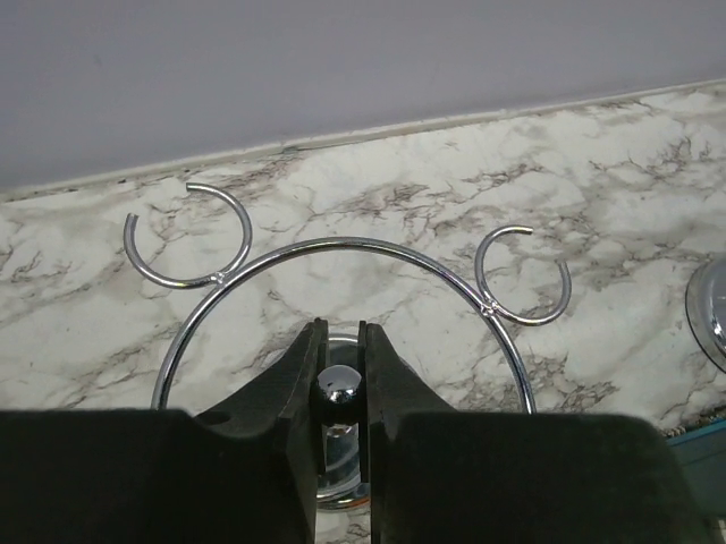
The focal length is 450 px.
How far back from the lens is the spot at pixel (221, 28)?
Roughly 0.356 m from the viewpoint.
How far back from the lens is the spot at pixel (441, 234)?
Roughly 0.469 m from the viewpoint.
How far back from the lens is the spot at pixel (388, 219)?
Roughly 0.469 m from the viewpoint.
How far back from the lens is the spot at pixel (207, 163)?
Roughly 0.473 m from the viewpoint.
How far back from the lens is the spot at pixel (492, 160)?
Roughly 0.512 m from the viewpoint.
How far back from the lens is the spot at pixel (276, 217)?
Roughly 0.457 m from the viewpoint.
